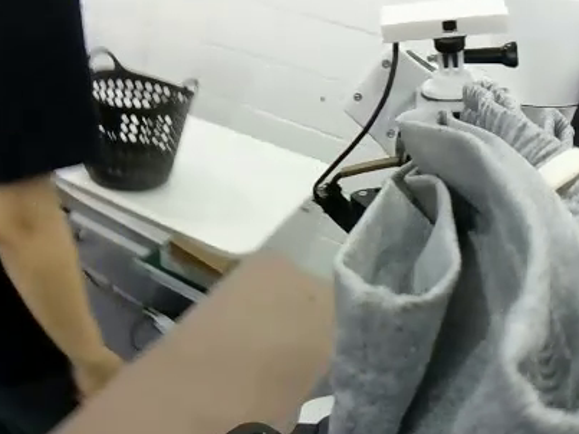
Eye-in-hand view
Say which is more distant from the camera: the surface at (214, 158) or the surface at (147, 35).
the surface at (147, 35)

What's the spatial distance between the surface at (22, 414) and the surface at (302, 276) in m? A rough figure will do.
0.5m

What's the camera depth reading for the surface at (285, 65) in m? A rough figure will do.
1.7m

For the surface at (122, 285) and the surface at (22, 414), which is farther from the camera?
the surface at (122, 285)

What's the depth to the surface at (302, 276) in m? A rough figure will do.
0.9m

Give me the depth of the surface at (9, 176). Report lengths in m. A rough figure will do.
0.4m

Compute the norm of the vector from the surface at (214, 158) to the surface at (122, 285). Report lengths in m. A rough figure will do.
0.9m

